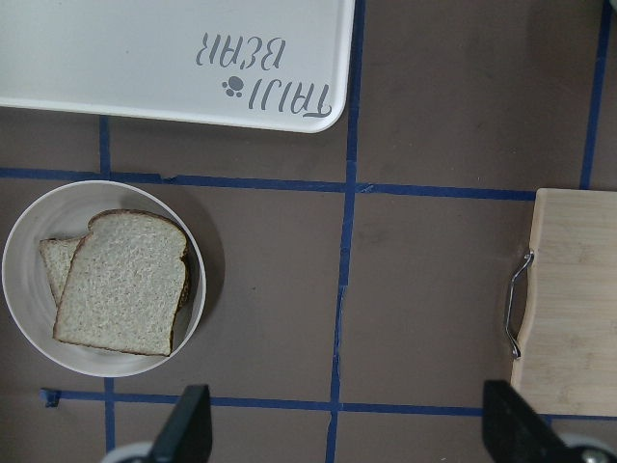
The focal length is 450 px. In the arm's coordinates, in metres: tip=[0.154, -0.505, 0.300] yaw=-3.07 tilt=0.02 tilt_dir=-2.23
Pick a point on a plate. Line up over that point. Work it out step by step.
Plate: at (61, 214)
Going straight down, the gripper lands at: (320, 258)
Gap right in the image ~ -0.254 m
Gap up in the image ~ 0.051 m
Image right, in the arm's axes = (cos(yaw), sin(yaw)) = (cos(-3.07), sin(-3.07)) = (-0.997, -0.072)
Image up, in the arm's axes = (-sin(yaw), cos(yaw)) = (0.072, -0.997)
Move = gap right * image right + gap up * image up = -0.254 * (-0.997, -0.072) + 0.051 * (0.072, -0.997) = (0.257, -0.033) m
New position = tip + move = (0.154, -0.505) + (0.257, -0.033) = (0.411, -0.538) m
Distance to move = sqrt(0.257**2 + (-0.033)**2) = 0.259 m
Already lined up (within 0.02 m)? 0.259 >= 0.02, so no
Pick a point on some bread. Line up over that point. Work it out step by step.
Bread: at (125, 291)
Going straight down, the gripper lands at: (320, 258)
Gap right in the image ~ -0.182 m
Gap up in the image ~ -0.020 m
Image right, in the arm's axes = (cos(yaw), sin(yaw)) = (cos(-3.07), sin(-3.07)) = (-0.997, -0.072)
Image up, in the arm's axes = (-sin(yaw), cos(yaw)) = (0.072, -0.997)
Move = gap right * image right + gap up * image up = -0.182 * (-0.997, -0.072) + (-0.020) * (0.072, -0.997) = (0.180, 0.033) m
New position = tip + move = (0.154, -0.505) + (0.180, 0.033) = (0.334, -0.472) m
Distance to move = sqrt(0.180**2 + 0.033**2) = 0.183 m
Already lined up (within 0.02 m)? 0.183 >= 0.02, so no
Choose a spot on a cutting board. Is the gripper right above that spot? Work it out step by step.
Cutting board: at (564, 373)
Going straight down, the gripper lands at: (320, 258)
Gap right in the image ~ 0.252 m
Gap up in the image ~ -0.125 m
Image right, in the arm's axes = (cos(yaw), sin(yaw)) = (cos(-3.07), sin(-3.07)) = (-0.997, -0.072)
Image up, in the arm's axes = (-sin(yaw), cos(yaw)) = (0.072, -0.997)
Move = gap right * image right + gap up * image up = 0.252 * (-0.997, -0.072) + (-0.125) * (0.072, -0.997) = (-0.260, 0.106) m
New position = tip + move = (0.154, -0.505) + (-0.260, 0.106) = (-0.106, -0.399) m
Distance to move = sqrt((-0.260)**2 + 0.106**2) = 0.281 m
Lined up (within 0.02 m)? 0.281 >= 0.02, so no
